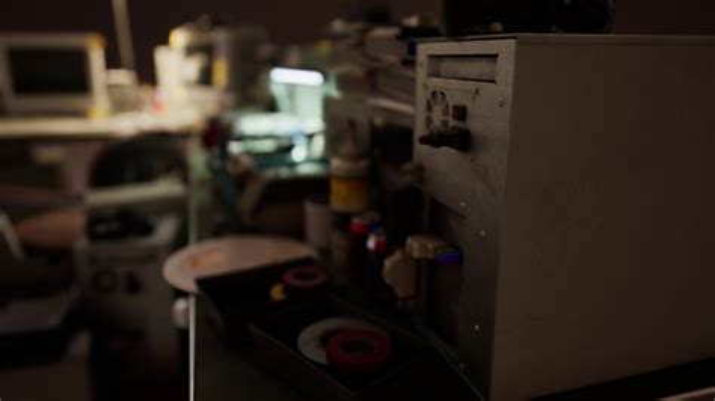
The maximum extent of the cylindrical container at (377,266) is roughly 10 centimetres.
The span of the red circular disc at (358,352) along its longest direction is 8 centimetres.
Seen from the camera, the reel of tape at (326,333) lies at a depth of 93 centimetres.
